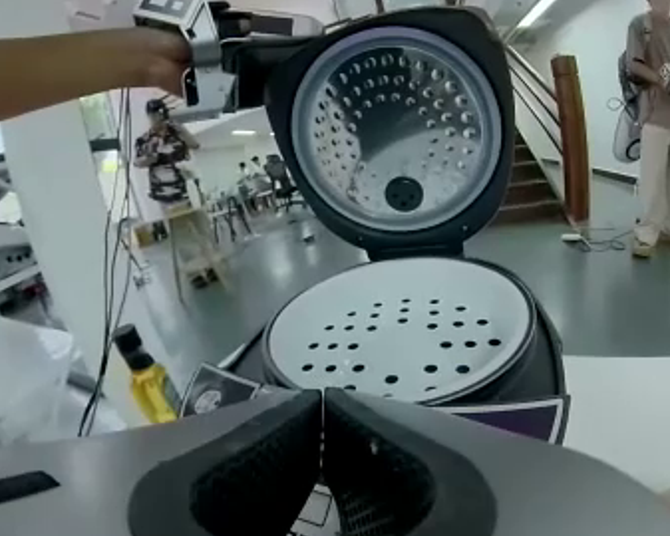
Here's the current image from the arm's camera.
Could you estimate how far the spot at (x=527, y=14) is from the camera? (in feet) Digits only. 8.6
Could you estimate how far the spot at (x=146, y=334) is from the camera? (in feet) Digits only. 3.6
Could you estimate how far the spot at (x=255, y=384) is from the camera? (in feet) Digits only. 0.5
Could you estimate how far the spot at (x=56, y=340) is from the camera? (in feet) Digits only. 3.7
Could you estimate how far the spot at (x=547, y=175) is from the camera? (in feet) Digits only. 7.5
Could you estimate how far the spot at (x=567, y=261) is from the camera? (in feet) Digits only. 5.2
